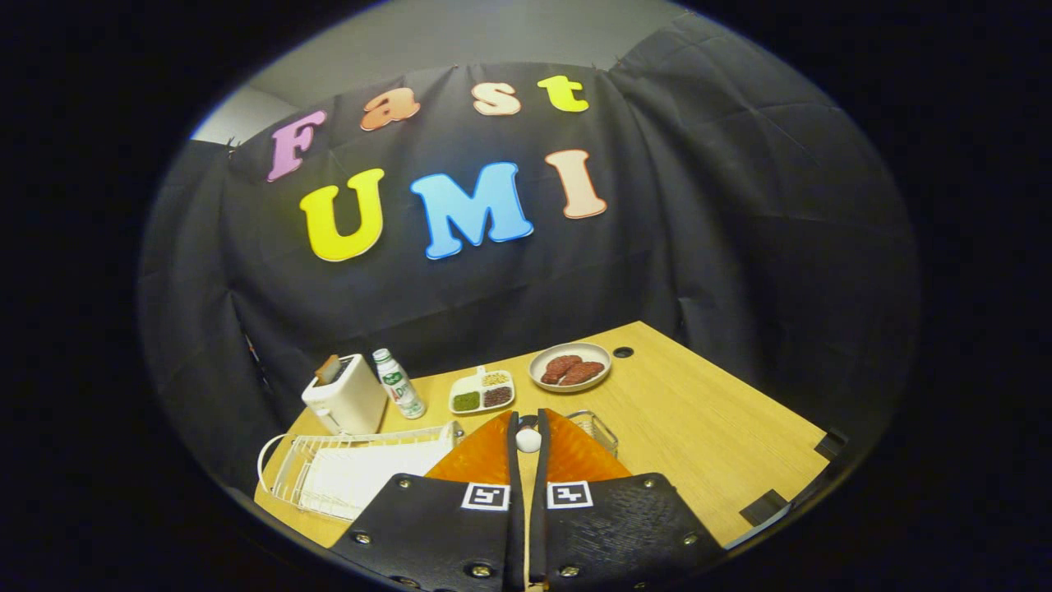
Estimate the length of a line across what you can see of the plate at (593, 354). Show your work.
Physical span: about 19.8 cm
Edges: (529, 372), (611, 362)
Span in the image = sqrt((611 - 529)^2 + (372 - 362)^2) = 83 px
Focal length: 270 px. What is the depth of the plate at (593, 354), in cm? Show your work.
Distance = focal length * physical span / span in the image = 270 * 19.8 / 83 = 64.4 cm
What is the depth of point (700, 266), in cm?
81.8
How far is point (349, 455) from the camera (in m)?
0.384
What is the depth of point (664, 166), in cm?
80.8
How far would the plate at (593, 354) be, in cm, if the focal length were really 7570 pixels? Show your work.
Distance = focal length * physical span / span in the image = 7570 * 19.8 / 83 = 1805.9 cm
